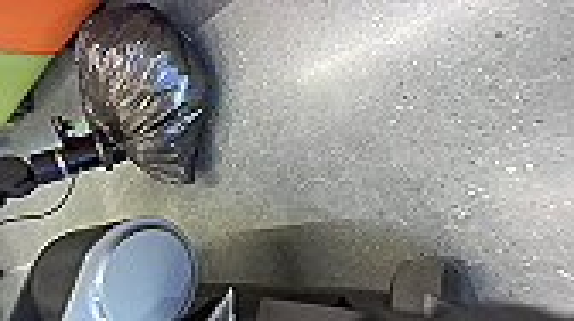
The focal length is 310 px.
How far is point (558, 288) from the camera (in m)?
0.339
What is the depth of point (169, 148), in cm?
56.4
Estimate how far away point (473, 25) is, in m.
0.352
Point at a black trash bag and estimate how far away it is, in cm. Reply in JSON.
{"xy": [141, 70], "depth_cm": 51.6}
